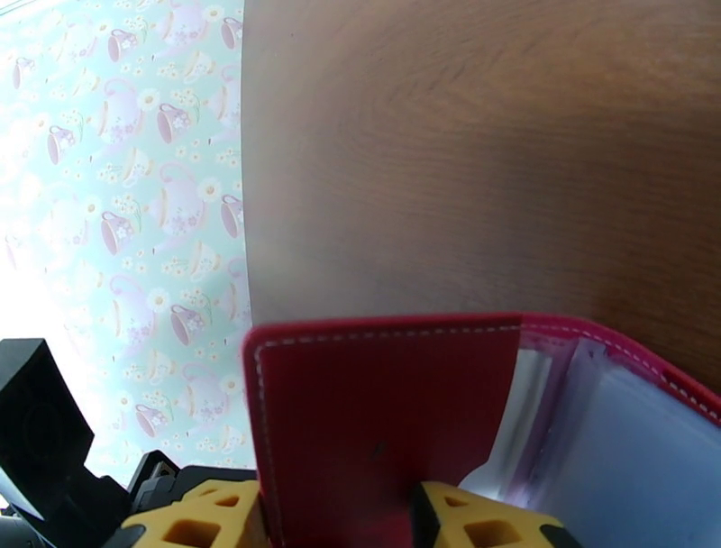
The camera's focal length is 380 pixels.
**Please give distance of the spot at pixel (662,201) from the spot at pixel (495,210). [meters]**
Looks like 0.054 m.

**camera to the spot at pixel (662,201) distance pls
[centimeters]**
Its depth is about 5.5 cm.

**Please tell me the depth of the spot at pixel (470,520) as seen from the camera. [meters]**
That's 0.067 m.

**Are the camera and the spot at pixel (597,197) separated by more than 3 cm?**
Yes.

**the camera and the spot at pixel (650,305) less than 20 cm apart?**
Yes.

